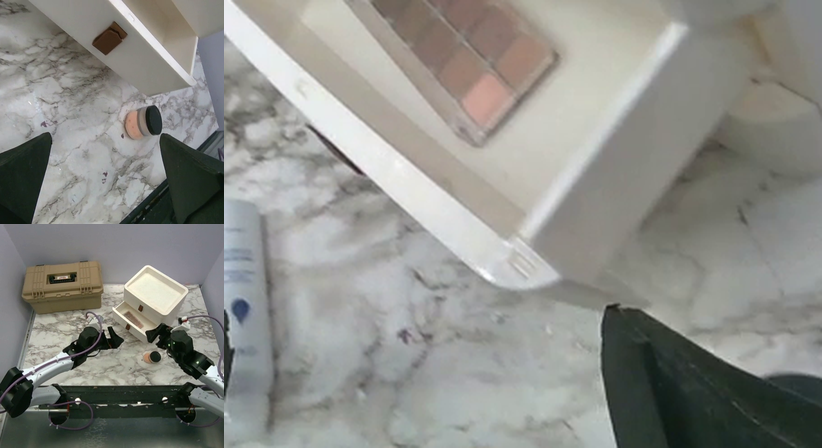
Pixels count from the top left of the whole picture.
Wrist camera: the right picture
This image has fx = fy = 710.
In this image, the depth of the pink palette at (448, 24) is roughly 317mm.
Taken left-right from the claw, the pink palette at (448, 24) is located 8mm right.
